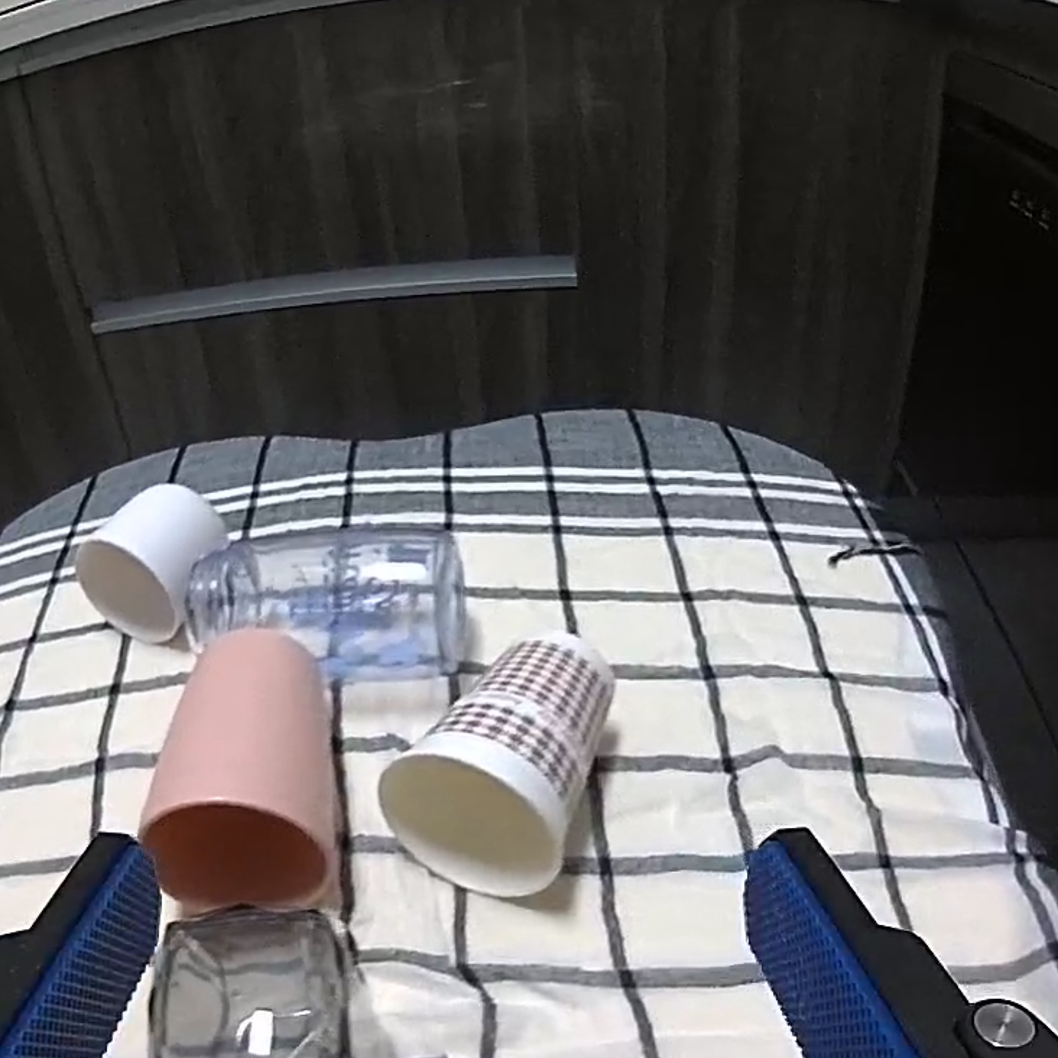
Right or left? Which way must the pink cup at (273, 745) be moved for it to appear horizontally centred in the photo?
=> Right
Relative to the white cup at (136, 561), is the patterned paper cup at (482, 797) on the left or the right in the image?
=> Right
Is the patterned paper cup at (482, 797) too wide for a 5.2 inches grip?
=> No
